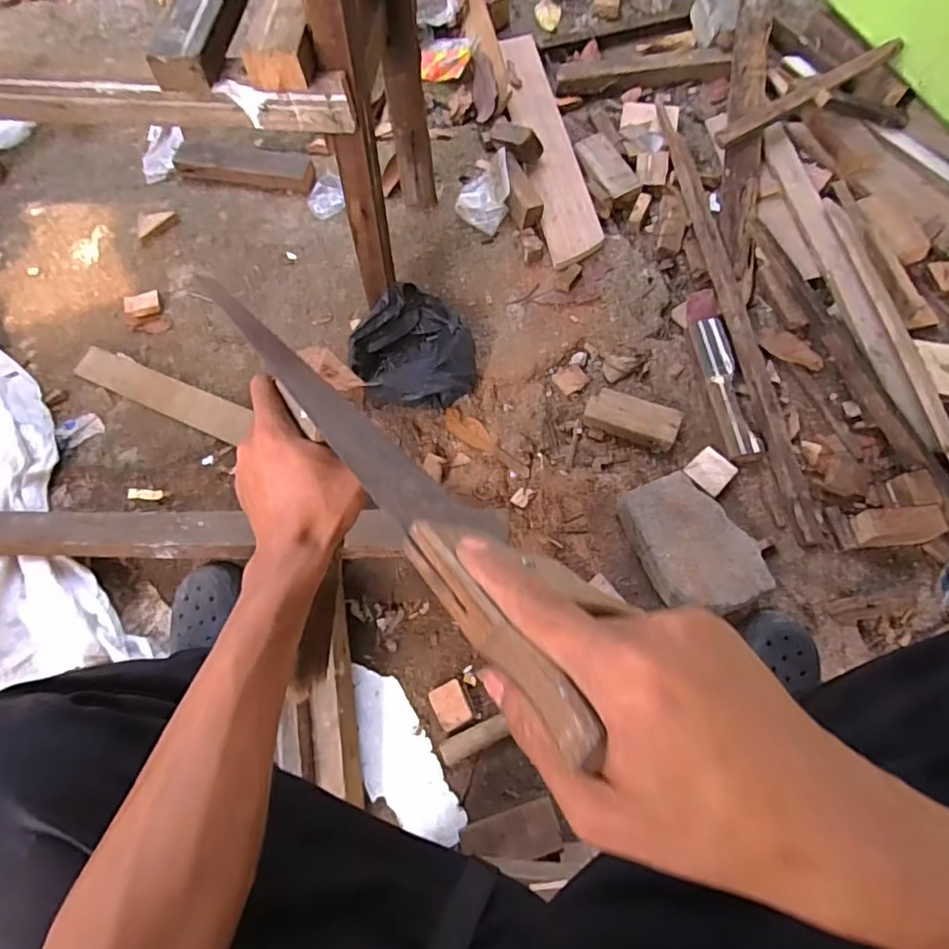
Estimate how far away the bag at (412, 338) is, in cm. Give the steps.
Edge pixels: (348, 346), (475, 346)
Real size ≈ 20.5 cm
Size in pixels = 475 − 348 = 127 px
Focal length ≈ 580 px
Depth = focal length × real size ÷ size in pixels = 580 × 20.5 ÷ 127 = 93.6 cm
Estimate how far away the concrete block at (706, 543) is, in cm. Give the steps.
Edge pixels: (660, 477), (732, 615)
Real size ≈ 21.6 cm
Size in pixels = √((732 − 660)² + (615 − 477)²) = 156 px
Depth = focal length × real size ÷ size in pixels = 580 × 21.6 ÷ 156 = 80.3 cm
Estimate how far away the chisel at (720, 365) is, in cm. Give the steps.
Edge pixels: (695, 293), (745, 461)
Real size ≈ 28.1 cm
Size in pixels = √((745 − 695)² + (461 − 293)²) = 175 px
Depth = focal length × real size ÷ size in pixels = 580 × 28.1 ÷ 175 = 93.1 cm
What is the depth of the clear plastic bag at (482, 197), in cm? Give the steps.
Edge pixels: (505, 150), (466, 224)
Real size ≈ 15.5 cm
Size in pixels = √((505 − 466)² + (224 − 150)²) = 84 px
Depth = focal length × real size ÷ size in pixels = 580 × 15.5 ÷ 84 = 107.0 cm
